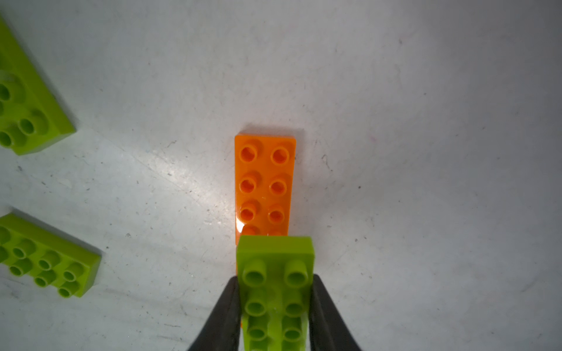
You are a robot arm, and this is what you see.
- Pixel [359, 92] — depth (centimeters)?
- Around 10.2cm
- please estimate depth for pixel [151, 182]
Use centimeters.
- Around 12.0cm
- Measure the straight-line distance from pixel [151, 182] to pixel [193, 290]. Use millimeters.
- Around 81mm
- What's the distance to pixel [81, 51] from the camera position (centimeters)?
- Around 9.9cm
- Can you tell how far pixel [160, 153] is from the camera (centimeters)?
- Around 11.5cm
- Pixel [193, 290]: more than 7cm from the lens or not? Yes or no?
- Yes
